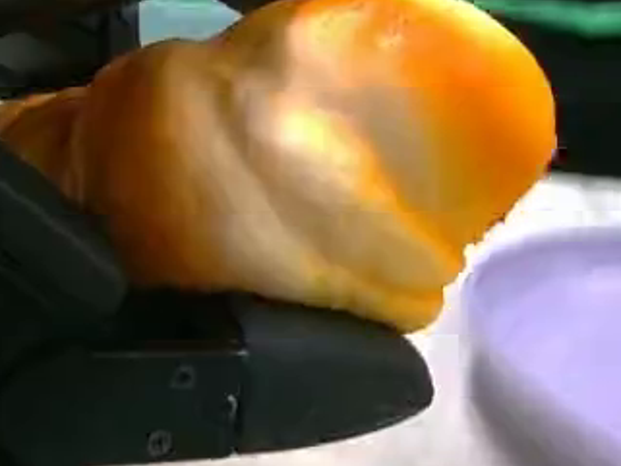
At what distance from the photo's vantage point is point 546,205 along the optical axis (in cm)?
43.5

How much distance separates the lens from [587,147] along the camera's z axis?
781mm

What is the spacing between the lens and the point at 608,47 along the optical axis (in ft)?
2.597

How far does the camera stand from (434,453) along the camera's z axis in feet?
0.663

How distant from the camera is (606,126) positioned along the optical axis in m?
0.774

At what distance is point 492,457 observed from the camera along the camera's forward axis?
0.203 metres

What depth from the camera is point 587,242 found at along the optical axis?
30.3cm
